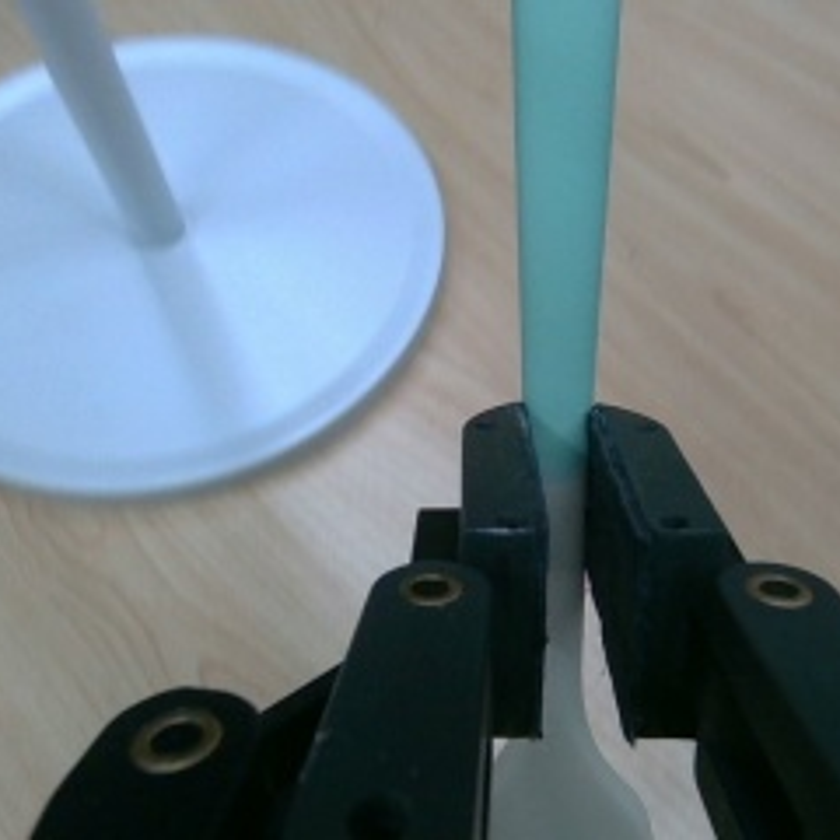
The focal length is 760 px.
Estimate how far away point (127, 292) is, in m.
0.266
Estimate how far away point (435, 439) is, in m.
0.259
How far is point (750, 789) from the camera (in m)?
0.067
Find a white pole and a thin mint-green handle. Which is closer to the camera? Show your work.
White pole: at (78, 57), depth ~ 20.8 cm
Thin mint-green handle: at (558, 320), depth ~ 9.0 cm
Comparison: 9.0 < 20.8
Answer: thin mint-green handle
